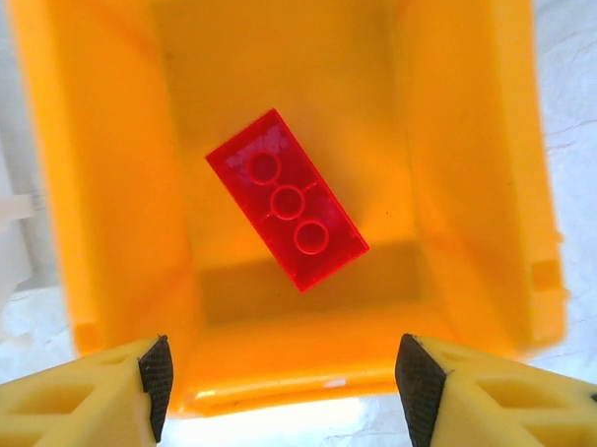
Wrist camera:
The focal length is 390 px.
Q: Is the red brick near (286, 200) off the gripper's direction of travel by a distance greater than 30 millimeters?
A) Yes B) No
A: B
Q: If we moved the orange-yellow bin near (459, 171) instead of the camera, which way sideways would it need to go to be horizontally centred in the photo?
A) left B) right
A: A
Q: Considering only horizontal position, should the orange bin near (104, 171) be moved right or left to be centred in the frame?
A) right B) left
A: A
